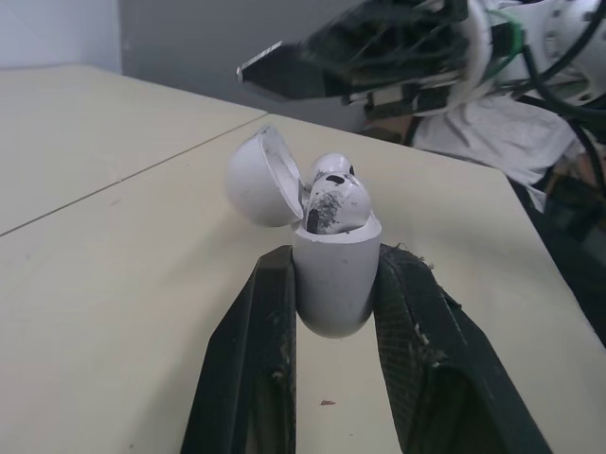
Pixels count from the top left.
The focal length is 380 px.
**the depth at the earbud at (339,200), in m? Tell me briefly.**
The range from the camera to the earbud at (339,200) is 0.079 m.

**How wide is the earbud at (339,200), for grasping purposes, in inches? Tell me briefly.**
The physical width of the earbud at (339,200) comes out to 0.5 in.

